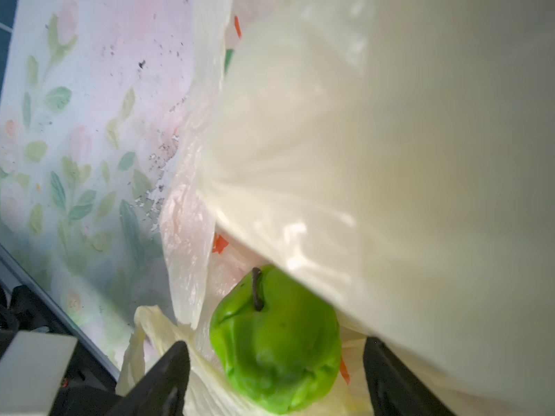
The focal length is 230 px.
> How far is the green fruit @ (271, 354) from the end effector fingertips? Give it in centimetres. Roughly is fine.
1 centimetre.
